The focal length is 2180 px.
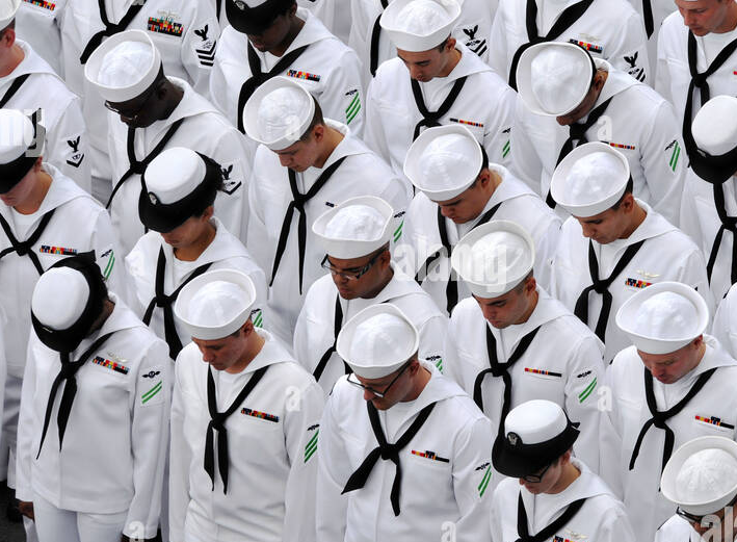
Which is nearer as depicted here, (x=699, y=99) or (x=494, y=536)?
(x=494, y=536)

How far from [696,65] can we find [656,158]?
57 centimetres

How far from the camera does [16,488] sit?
9501mm

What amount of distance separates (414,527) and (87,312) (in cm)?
153

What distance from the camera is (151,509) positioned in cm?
864

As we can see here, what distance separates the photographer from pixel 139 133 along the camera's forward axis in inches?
382

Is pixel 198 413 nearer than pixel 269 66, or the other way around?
pixel 198 413

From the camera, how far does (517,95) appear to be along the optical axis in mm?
9671

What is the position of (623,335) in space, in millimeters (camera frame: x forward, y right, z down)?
(8862, 1041, 263)

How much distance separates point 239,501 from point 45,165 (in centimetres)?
194

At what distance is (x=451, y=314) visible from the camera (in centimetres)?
898

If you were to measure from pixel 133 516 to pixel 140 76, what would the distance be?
2.01m

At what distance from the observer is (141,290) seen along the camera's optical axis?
30.3ft

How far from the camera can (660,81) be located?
9.99 m

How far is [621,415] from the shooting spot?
27.2 ft

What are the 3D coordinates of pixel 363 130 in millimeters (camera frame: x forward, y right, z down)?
(10218, -24, -658)

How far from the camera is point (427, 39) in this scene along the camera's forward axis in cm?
940

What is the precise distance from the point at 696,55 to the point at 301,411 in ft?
8.75

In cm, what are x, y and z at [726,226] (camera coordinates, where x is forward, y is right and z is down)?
(905, 149, -19)

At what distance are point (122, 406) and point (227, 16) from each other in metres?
2.17

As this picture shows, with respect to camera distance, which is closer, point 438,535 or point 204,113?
point 438,535
